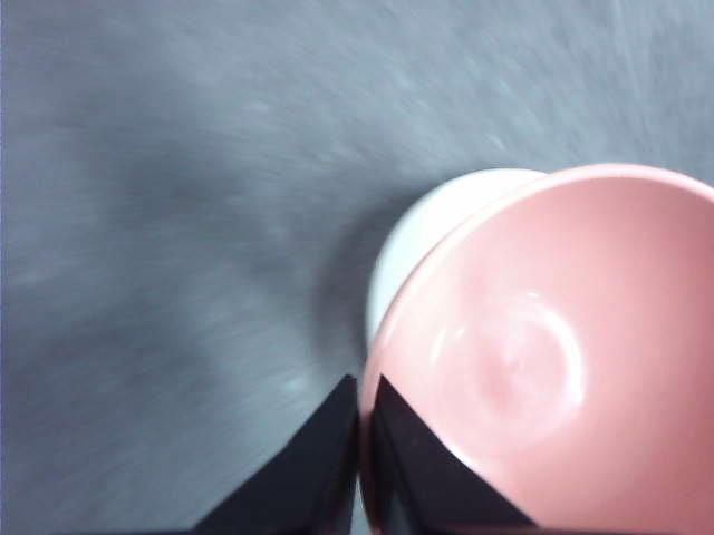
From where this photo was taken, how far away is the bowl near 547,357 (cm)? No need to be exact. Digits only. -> 17
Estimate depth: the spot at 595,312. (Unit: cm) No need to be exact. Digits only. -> 16
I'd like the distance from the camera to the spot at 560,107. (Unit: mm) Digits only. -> 376
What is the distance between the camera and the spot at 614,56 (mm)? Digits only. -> 405
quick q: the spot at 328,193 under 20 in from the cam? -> Yes
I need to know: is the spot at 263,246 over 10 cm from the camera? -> Yes
